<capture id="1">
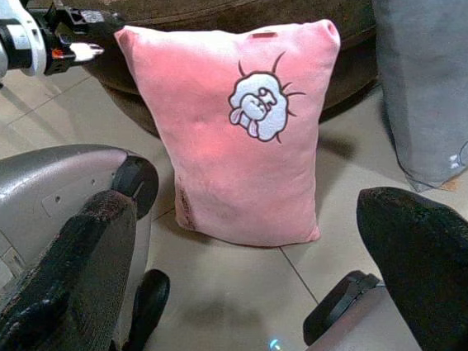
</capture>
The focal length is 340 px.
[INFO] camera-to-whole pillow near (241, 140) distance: 42.6 centimeters
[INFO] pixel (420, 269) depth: 7.6 centimeters
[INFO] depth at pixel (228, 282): 60.7 centimeters
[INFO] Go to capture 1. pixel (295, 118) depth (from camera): 40.4 centimeters
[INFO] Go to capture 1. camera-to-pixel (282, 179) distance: 46.7 centimeters
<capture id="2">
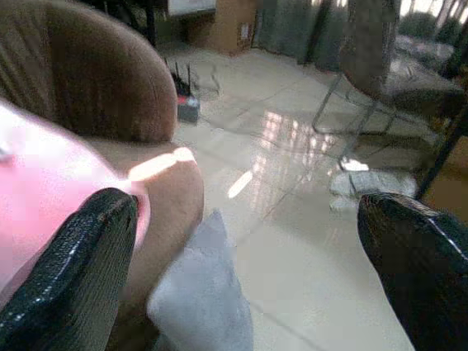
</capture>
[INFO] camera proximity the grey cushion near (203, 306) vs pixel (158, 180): the grey cushion near (203, 306)
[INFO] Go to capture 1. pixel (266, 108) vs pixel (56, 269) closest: pixel (56, 269)
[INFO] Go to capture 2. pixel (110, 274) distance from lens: 7.9 centimeters
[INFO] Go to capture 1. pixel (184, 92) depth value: 41.9 centimeters
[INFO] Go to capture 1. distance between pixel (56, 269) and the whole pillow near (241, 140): 37.2 centimeters
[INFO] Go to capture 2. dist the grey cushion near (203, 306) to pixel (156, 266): 12.0 centimeters
